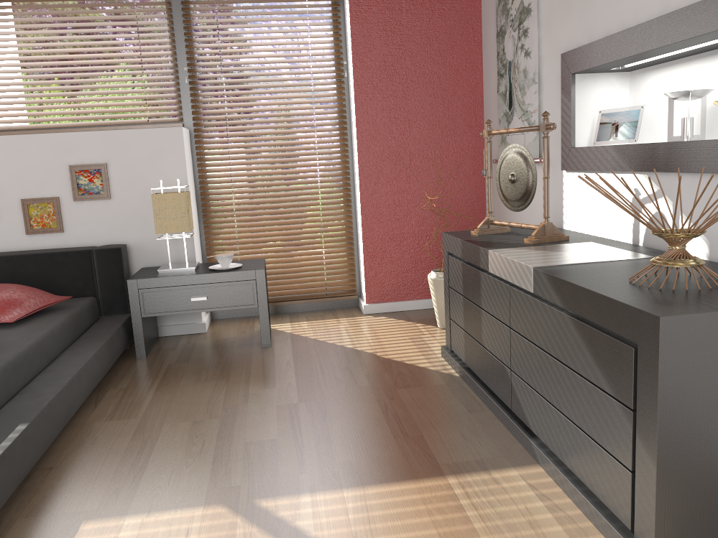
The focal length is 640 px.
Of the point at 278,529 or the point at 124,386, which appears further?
the point at 124,386

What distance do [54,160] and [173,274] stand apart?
96cm

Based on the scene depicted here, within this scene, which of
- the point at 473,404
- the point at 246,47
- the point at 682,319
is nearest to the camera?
the point at 682,319

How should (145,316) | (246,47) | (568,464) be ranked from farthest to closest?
1. (246,47)
2. (145,316)
3. (568,464)

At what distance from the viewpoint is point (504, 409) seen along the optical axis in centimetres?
228

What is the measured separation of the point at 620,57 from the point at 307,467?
6.04 feet

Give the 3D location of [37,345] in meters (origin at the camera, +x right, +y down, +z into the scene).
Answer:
(-1.31, 0.31, 2.59)

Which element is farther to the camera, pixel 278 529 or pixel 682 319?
pixel 278 529

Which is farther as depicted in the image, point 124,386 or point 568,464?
point 124,386

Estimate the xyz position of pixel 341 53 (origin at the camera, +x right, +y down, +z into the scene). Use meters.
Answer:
(-0.11, -1.33, 3.93)

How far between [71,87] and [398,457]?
299cm

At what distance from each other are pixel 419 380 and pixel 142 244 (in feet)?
6.12

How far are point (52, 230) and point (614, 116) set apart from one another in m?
2.96

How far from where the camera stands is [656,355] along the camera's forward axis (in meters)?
1.34

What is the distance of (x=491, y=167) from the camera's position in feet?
9.10

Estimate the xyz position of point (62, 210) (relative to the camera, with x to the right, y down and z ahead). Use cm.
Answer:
(-166, -33, 358)

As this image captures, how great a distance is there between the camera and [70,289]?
11.4 ft

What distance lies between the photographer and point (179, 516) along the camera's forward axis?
1794 mm

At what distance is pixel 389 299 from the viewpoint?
4034 millimetres

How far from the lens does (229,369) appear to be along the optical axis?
3.07m

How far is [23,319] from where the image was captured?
118 inches

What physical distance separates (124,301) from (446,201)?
1.99 m

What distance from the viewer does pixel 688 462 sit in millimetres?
1377
